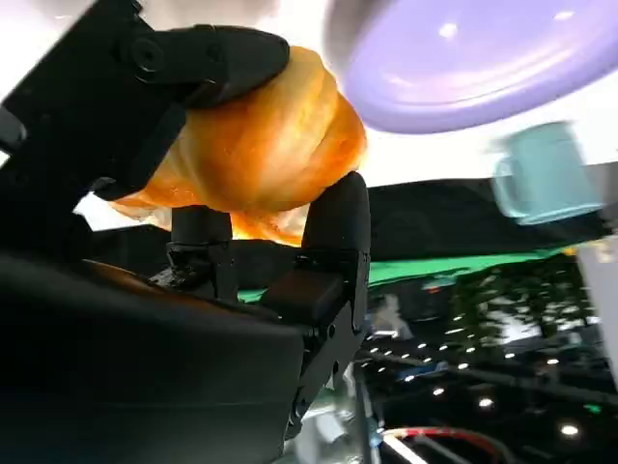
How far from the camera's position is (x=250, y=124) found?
0.09 m

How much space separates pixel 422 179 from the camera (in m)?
0.53

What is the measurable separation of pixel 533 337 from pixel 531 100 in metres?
4.52

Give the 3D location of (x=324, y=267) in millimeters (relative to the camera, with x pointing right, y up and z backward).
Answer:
(5, -10, -117)

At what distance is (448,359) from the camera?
14.942 feet

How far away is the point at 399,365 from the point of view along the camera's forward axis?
473.2cm

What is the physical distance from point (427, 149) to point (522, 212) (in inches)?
4.78

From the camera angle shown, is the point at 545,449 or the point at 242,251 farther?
the point at 545,449

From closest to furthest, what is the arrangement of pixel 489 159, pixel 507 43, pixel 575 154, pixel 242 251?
pixel 507 43 < pixel 575 154 < pixel 489 159 < pixel 242 251

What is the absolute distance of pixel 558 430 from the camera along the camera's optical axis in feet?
12.72

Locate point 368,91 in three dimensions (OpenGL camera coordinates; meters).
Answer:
(0.040, 0.097, -0.253)

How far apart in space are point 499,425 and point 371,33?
500.5 centimetres

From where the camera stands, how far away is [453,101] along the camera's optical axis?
0.29m

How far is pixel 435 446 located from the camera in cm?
428.8

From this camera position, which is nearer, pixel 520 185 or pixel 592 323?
pixel 520 185

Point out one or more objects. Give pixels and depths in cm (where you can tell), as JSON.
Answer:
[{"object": "bread", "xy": [260, 145]}, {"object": "plate", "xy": [482, 68], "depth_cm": 26.2}, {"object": "mug", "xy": [546, 173], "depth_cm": 38.7}]

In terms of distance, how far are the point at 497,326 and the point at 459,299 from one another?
48.6 centimetres

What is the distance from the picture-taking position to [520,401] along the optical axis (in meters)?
4.13
